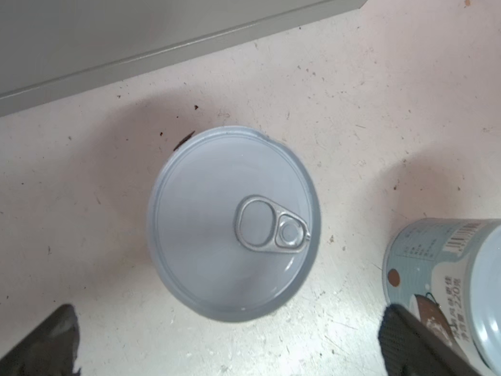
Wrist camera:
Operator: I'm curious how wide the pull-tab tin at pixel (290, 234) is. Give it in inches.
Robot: 0.8 inches
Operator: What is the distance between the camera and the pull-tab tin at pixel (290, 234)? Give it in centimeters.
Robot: 13.9 centimeters
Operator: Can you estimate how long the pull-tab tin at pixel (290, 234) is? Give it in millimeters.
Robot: 33 millimeters
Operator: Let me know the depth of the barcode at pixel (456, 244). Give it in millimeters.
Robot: 165 millimeters
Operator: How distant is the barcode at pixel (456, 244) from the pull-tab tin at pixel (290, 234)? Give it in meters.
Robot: 0.095 meters
